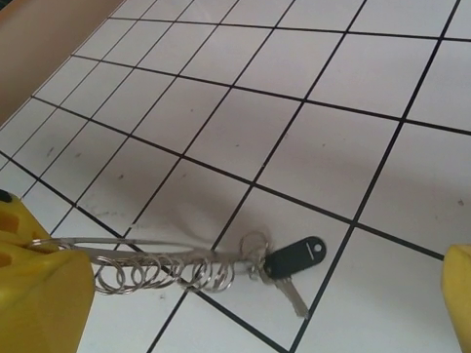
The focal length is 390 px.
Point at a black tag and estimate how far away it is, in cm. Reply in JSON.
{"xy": [303, 254], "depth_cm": 28.8}
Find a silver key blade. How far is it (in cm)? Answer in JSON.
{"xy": [284, 285], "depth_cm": 28.0}
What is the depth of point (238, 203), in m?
0.342
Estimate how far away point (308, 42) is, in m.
0.440
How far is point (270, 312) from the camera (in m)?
0.272
